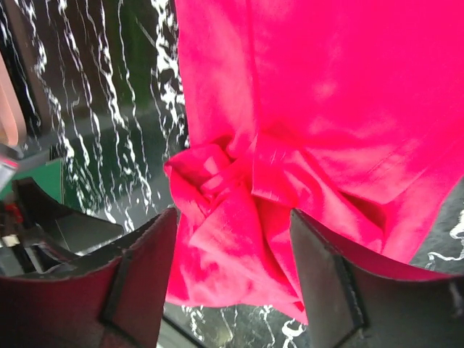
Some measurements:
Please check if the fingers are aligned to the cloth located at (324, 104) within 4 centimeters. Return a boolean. false
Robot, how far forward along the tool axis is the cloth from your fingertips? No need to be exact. 7 centimeters
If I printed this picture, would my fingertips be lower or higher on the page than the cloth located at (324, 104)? lower
